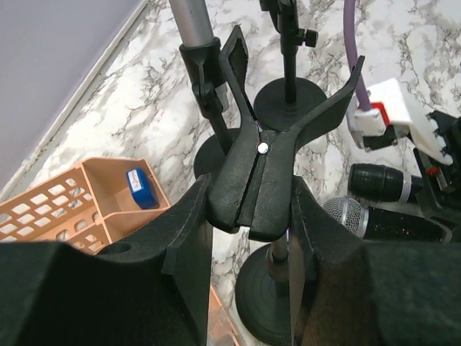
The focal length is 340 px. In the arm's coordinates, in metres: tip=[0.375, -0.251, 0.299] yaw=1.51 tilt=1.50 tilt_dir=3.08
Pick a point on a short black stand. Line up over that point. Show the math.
Short black stand: pixel (261, 282)
Going straight down, the gripper lands at: (252, 184)
Error right in the image ≈ -0.025 m (measured parallel to the ground, though from here the point appears right of the landing spot)
Error up in the image ≈ 0.021 m (measured parallel to the ground, though from here the point appears below the landing spot)
Image right, in the arm's axes = (cos(yaw), sin(yaw)) = (cos(1.51), sin(1.51)) = (0.061, 0.998)
Image up, in the arm's axes = (-sin(yaw), cos(yaw)) = (-0.998, 0.061)
Move = error right × image right + error up × image up = -0.025 × (0.061, 0.998) + 0.021 × (-0.998, 0.061) = (-0.022, -0.024) m
Goal = tip + move = (0.375, -0.251) + (-0.022, -0.024) = (0.353, -0.275) m
Distance to move = √((-0.022)² + (-0.024)²) = 0.033 m
Lined up already (within 0.02 m)? 0.033 ≥ 0.02, so no
